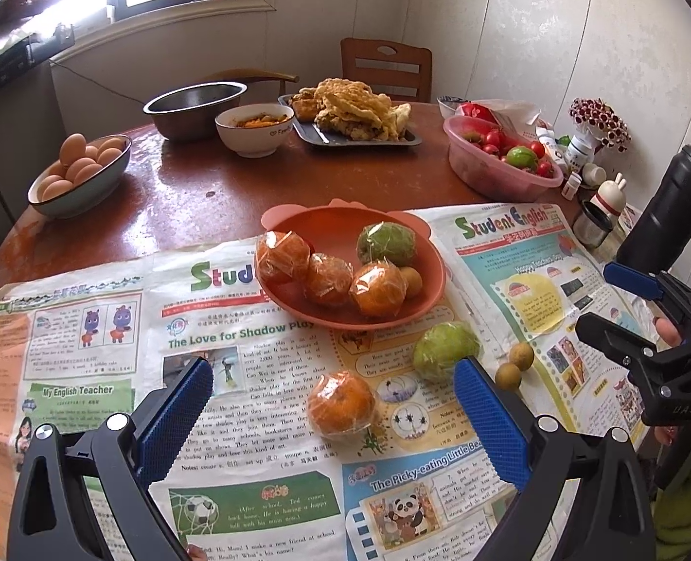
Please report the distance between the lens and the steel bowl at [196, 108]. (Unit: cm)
Approx. 35.2 cm
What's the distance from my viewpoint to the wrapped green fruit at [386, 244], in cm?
Approx. 24.0 cm
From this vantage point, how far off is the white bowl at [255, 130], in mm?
Approx. 335 mm
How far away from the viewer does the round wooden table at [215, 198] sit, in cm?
Approx. 32.2 cm
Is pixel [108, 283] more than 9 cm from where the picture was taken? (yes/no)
Yes
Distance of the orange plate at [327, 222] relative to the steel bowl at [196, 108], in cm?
Approx. 29.3 cm
